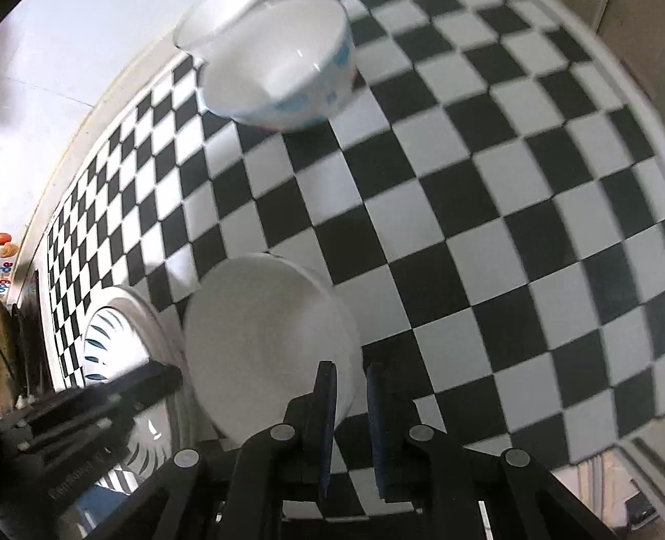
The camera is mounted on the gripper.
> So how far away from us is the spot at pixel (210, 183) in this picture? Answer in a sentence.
The camera sees the spot at pixel (210, 183) at a depth of 25.1 centimetres.
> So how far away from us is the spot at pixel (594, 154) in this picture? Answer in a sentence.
The camera sees the spot at pixel (594, 154) at a depth of 14.0 centimetres.
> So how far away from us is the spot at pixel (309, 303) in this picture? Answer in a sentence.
The camera sees the spot at pixel (309, 303) at a depth of 18.6 centimetres.
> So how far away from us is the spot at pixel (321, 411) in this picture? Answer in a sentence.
The camera sees the spot at pixel (321, 411) at a depth of 8.3 centimetres.
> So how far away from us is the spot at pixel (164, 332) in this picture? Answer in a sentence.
The camera sees the spot at pixel (164, 332) at a depth of 21.6 centimetres.
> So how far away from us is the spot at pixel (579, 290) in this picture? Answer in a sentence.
The camera sees the spot at pixel (579, 290) at a depth of 14.2 centimetres.
